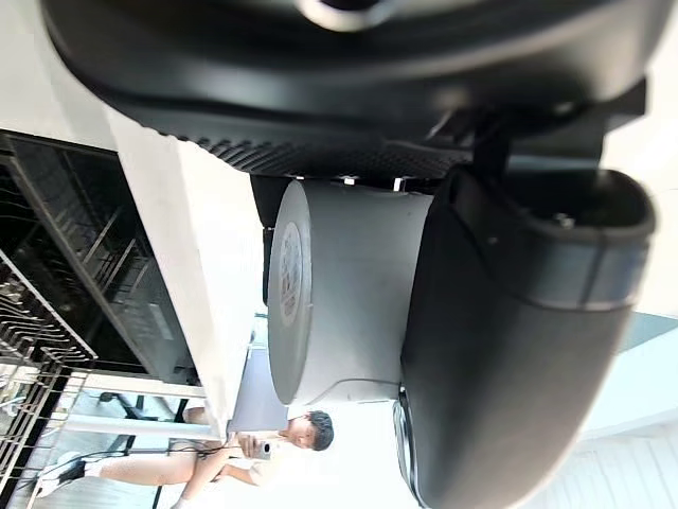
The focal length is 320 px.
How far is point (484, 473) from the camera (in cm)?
6.0
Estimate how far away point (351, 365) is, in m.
0.07
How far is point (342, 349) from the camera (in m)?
0.07
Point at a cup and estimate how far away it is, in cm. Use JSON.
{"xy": [339, 309], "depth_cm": 7.1}
